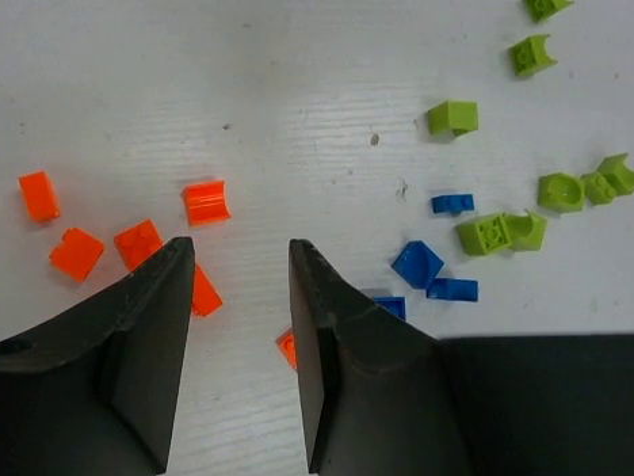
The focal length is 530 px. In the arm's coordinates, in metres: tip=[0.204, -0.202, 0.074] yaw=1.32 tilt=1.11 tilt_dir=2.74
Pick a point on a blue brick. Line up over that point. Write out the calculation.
Blue brick: pixel (453, 204)
Going straight down, the gripper lands at: (206, 266)
Gap right in the picture ≈ 0.112 m
Gap up in the picture ≈ 0.029 m
Picture right, in the arm's axes = (cos(yaw), sin(yaw)) = (cos(1.32), sin(1.32)) = (0.248, 0.969)
Picture up, in the arm's axes = (-sin(yaw), cos(yaw)) = (-0.969, 0.248)
Move = gap right × picture right + gap up × picture up = 0.112 × (0.248, 0.969) + 0.029 × (-0.969, 0.248) = (0.000, 0.116) m
Target = tip + move = (0.204, -0.202) + (0.000, 0.116) = (0.204, -0.086) m
Distance to move = √(0.000² + 0.116²) = 0.116 m
Lined up before moving (within 0.02 m)? 0.116 ≥ 0.02, so no
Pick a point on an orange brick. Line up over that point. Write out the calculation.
Orange brick: pixel (73, 258)
Going straight down, the gripper lands at: (206, 266)
Gap right in the picture ≈ -0.050 m
Gap up in the picture ≈ 0.002 m
Picture right, in the arm's axes = (cos(yaw), sin(yaw)) = (cos(1.32), sin(1.32)) = (0.248, 0.969)
Picture up, in the arm's axes = (-sin(yaw), cos(yaw)) = (-0.969, 0.248)
Move = gap right × picture right + gap up × picture up = -0.050 × (0.248, 0.969) + 0.002 × (-0.969, 0.248) = (-0.014, -0.048) m
Target = tip + move = (0.204, -0.202) + (-0.014, -0.048) = (0.190, -0.250) m
Distance to move = √((-0.014)² + (-0.048)²) = 0.050 m
Lined up before moving (within 0.02 m)? 0.050 ≥ 0.02, so no
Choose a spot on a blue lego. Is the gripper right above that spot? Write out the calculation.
Blue lego: pixel (417, 265)
Going straight down, the gripper lands at: (206, 266)
Gap right in the picture ≈ 0.096 m
Gap up in the picture ≈ 0.001 m
Picture right, in the arm's axes = (cos(yaw), sin(yaw)) = (cos(1.32), sin(1.32)) = (0.248, 0.969)
Picture up, in the arm's axes = (-sin(yaw), cos(yaw)) = (-0.969, 0.248)
Move = gap right × picture right + gap up × picture up = 0.096 × (0.248, 0.969) + 0.001 × (-0.969, 0.248) = (0.023, 0.093) m
Target = tip + move = (0.204, -0.202) + (0.023, 0.093) = (0.227, -0.109) m
Distance to move = √(0.023² + 0.093²) = 0.096 m
Lined up (within 0.02 m)? 0.096 ≥ 0.02, so no
